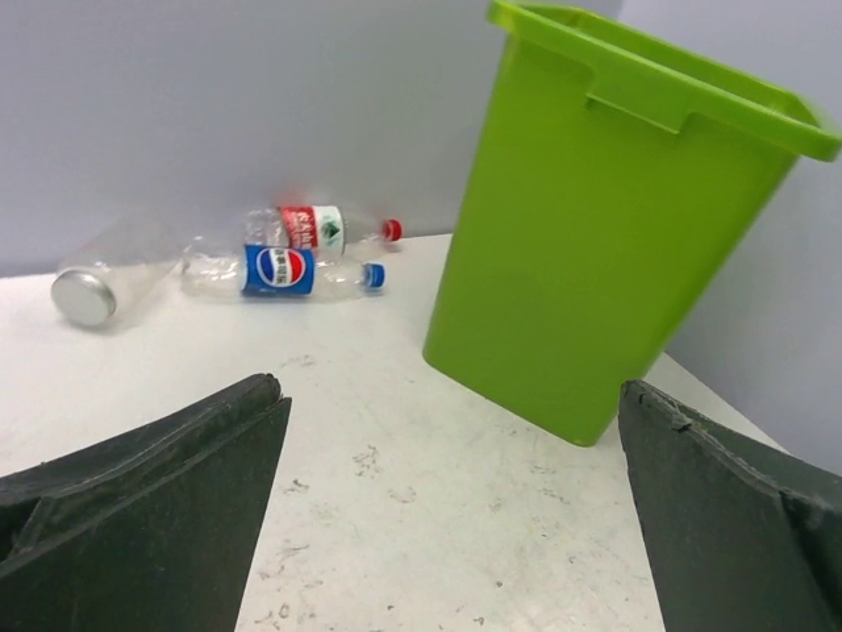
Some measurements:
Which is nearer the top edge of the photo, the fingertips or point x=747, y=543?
the fingertips
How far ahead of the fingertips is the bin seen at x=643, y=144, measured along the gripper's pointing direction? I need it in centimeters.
31.2
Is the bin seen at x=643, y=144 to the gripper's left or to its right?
right
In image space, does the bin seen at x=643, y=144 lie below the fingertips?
no
